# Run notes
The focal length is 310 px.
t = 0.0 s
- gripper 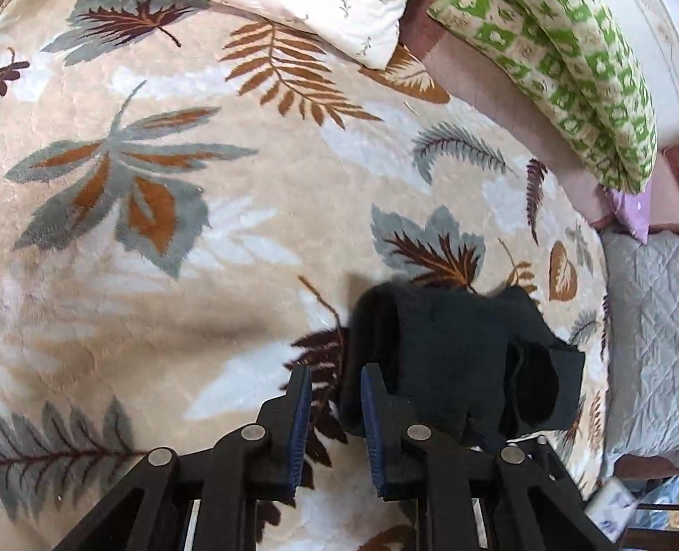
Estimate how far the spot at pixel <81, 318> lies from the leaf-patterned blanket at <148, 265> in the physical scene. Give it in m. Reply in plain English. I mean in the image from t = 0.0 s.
Best guess: 0.050 m.
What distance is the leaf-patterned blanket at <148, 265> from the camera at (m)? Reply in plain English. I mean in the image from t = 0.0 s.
Looks like 0.148 m.
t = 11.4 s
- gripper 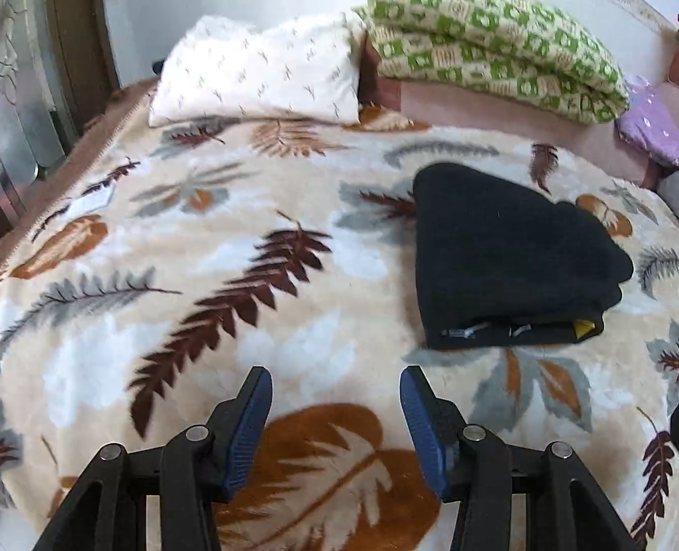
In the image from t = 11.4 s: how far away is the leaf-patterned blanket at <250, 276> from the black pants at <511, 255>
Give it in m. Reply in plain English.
My estimate is 0.200 m.
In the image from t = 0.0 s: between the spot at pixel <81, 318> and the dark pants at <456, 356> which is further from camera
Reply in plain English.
It would be the dark pants at <456, 356>.
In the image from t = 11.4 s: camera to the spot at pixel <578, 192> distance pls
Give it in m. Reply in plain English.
0.386 m, roughly.
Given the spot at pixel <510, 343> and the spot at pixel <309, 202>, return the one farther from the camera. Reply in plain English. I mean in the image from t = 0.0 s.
I'd go with the spot at pixel <510, 343>.
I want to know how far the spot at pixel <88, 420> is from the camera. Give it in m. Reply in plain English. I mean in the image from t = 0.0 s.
About 0.108 m from the camera.
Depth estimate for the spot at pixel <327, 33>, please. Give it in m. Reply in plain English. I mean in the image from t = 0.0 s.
I'd say 0.241 m.
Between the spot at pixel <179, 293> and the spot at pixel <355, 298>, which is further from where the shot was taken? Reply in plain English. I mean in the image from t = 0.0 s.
The spot at pixel <355, 298> lies farther out.
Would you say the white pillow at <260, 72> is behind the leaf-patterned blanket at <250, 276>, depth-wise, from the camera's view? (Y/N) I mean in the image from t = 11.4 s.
Y
